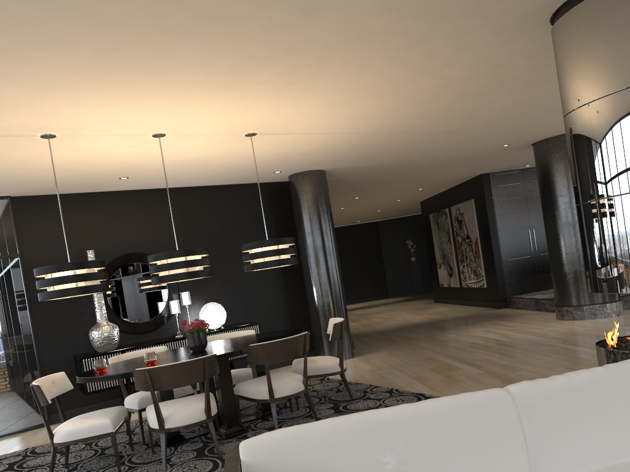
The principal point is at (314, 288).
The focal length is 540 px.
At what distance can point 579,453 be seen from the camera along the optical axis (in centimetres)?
187

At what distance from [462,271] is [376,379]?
6.95 metres

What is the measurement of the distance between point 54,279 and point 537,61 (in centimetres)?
423

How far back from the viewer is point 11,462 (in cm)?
496

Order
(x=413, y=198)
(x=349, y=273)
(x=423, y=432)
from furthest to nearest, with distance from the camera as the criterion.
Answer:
(x=349, y=273)
(x=413, y=198)
(x=423, y=432)

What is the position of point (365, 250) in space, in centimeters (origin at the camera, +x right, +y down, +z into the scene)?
(174, -131, 1889)

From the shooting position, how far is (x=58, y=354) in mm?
6528

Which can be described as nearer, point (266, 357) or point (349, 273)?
point (266, 357)

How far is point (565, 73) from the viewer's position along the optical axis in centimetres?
350

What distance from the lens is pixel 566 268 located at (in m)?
8.09

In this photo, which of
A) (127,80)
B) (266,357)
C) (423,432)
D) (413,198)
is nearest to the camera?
(423,432)

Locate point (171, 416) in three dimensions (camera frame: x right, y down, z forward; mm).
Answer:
(-1089, 979, 4118)

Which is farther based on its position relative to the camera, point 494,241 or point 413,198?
point 413,198

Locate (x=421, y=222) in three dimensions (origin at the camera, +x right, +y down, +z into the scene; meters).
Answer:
(3.66, -2.25, 18.73)

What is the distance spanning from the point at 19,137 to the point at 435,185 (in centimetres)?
885

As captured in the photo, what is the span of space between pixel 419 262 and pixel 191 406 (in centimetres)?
1539

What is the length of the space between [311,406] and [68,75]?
3097mm

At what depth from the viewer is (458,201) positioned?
1213cm

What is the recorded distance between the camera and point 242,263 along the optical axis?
7779 millimetres

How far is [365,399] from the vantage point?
5255 mm

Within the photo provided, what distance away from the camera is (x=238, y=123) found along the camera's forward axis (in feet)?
16.0

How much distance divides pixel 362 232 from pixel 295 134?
44.1 feet

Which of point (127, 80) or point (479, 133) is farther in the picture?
point (479, 133)
